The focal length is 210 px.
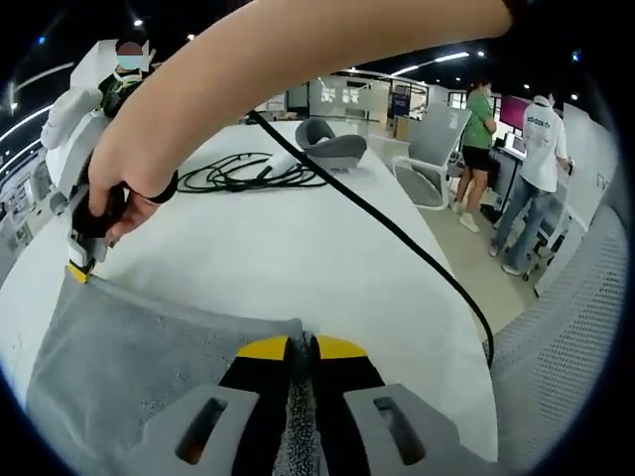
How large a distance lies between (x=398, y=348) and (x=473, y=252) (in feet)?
6.321

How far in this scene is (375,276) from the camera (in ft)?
0.622

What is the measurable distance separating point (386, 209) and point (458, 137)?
0.887 m

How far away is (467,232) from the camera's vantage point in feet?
5.541

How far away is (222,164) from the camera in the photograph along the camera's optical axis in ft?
1.556

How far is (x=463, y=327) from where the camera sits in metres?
0.136

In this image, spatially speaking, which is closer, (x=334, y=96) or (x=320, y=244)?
(x=320, y=244)

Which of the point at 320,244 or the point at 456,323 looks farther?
the point at 320,244

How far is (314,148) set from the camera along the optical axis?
14.92 inches

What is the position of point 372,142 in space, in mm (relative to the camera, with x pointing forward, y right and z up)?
(1235, 417, 658)

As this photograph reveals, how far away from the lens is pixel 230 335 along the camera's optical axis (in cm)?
12.7

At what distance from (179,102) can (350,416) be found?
0.131 meters

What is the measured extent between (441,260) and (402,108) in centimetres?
643.1

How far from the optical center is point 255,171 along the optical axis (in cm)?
41.8

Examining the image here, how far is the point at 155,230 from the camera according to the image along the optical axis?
0.806 feet

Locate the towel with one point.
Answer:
(138, 367)

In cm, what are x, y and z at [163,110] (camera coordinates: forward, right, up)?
(6.2, -6.4, 5.8)

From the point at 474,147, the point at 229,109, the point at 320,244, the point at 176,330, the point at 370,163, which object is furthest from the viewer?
the point at 474,147
